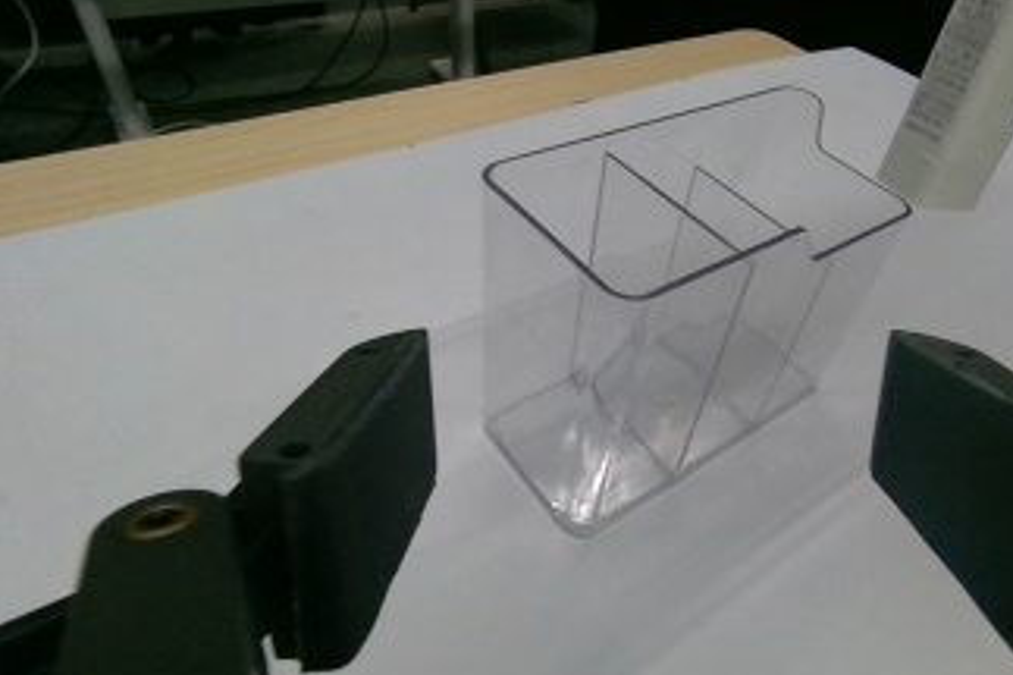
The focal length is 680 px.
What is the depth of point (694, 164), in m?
0.228
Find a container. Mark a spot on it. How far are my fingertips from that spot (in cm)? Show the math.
Where the fingertips would meet: at (672, 382), depth ≈ 11.2 cm
Container: at (688, 233), depth ≈ 19.7 cm
Forward = object depth - fingertip depth = 19.7 - 11.2 = 8.5 cm
Right of the fingertips ≈ 1.2 cm
Down from the fingertips ≈ -4.1 cm
Distance = √(forward² + right² + down²) = √(8.5² + 1.2² + (-4.1)²) = 9.5 cm
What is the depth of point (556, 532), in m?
0.221
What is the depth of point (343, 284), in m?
0.288
